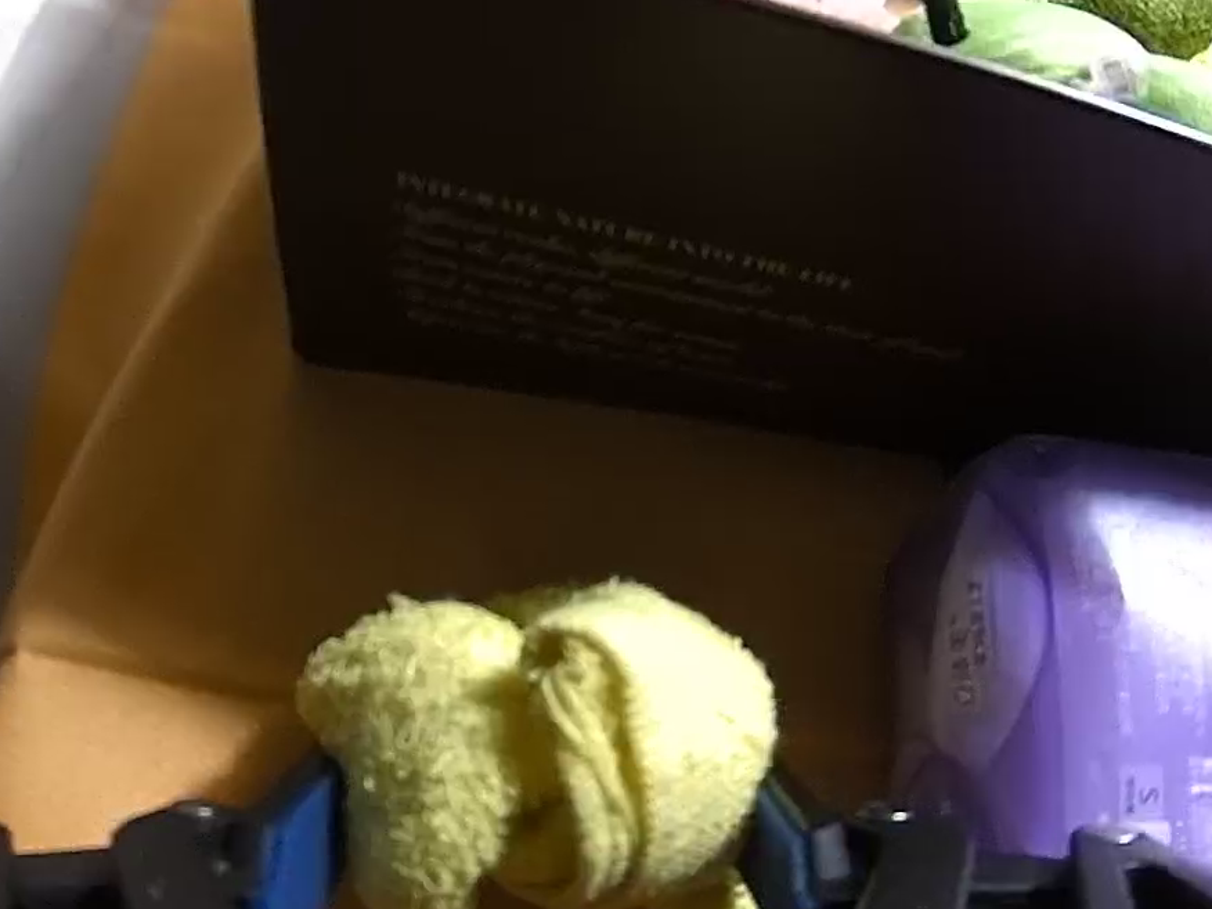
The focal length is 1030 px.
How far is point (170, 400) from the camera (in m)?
0.20
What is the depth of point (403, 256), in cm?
17.7
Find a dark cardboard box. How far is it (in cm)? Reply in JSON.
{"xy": [552, 170], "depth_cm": 15.0}
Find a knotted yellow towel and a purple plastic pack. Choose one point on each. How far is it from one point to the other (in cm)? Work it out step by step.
Knotted yellow towel: at (576, 751), depth ~ 11.4 cm
Purple plastic pack: at (1183, 652), depth ~ 13.3 cm
Offset in the image plane ~ 9.1 cm
Depth offset = 13.3 - 11.4 = 1.9 cm
Total distance = sqrt(offset in the image plane**2 + depth offset**2) = sqrt(9.1**2 + 1.9**2) = 9.3 cm
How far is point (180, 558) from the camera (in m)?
0.19
